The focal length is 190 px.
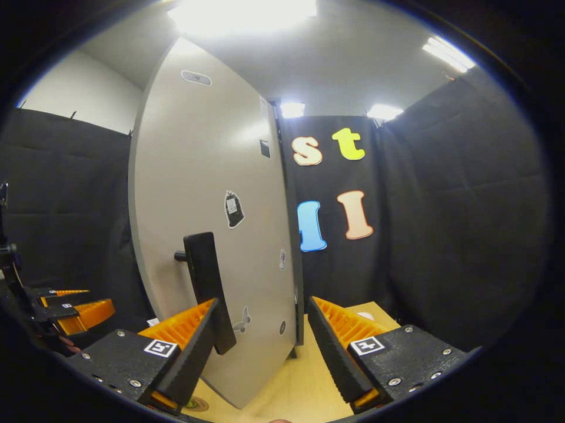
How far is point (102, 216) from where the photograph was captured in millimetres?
622

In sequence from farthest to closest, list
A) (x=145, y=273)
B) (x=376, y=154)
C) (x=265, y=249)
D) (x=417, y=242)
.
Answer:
(x=376, y=154) > (x=417, y=242) > (x=265, y=249) > (x=145, y=273)

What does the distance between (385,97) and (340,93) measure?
0.559m

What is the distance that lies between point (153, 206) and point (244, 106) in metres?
0.271

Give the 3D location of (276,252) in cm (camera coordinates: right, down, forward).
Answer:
(-1.1, 8.9, 34.6)

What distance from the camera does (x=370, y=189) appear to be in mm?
974

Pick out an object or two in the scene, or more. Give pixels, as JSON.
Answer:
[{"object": "small round disc", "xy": [197, 403]}]

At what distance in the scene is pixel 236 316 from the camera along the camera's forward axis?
19.9 cm

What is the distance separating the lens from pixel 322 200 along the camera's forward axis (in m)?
0.959

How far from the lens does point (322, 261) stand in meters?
0.886

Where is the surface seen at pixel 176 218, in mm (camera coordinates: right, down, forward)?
(-91, 6, 144)

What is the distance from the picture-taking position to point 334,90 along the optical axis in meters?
1.673

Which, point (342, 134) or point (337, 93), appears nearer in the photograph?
point (342, 134)

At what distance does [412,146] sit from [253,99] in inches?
35.90

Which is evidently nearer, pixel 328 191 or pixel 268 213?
pixel 268 213

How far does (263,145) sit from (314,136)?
2.773 feet

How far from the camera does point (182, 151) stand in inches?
6.11

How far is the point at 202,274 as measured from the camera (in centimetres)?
13.6
